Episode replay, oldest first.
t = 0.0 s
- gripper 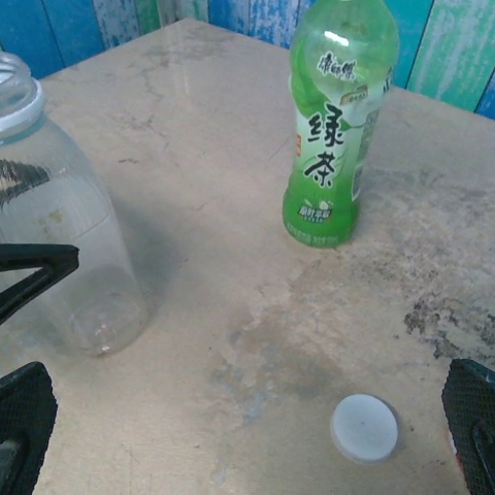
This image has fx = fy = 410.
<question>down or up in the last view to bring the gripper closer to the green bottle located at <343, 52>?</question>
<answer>up</answer>
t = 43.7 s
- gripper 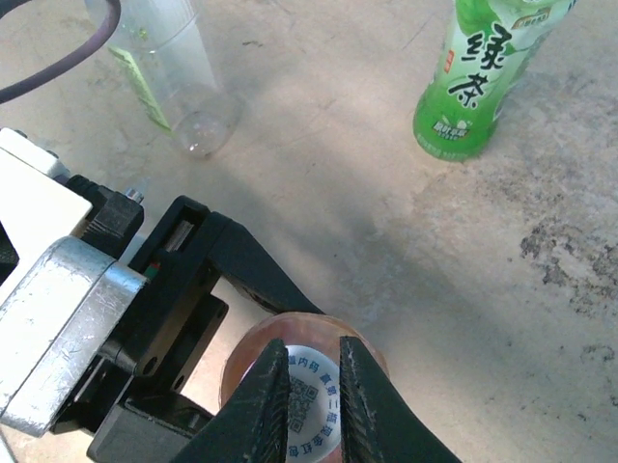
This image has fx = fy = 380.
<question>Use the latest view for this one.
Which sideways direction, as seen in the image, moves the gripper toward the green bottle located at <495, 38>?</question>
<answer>right</answer>
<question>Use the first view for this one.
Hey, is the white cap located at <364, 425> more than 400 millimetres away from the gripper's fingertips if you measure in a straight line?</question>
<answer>no</answer>
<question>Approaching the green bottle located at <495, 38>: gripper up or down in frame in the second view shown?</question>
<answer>up</answer>
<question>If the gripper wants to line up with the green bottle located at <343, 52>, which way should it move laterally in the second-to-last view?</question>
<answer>right</answer>
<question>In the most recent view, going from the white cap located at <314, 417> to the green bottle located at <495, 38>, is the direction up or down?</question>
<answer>up</answer>
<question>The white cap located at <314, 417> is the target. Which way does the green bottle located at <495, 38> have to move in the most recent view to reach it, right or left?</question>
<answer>left</answer>
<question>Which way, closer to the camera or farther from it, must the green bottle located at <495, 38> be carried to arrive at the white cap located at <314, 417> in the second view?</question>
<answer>closer</answer>
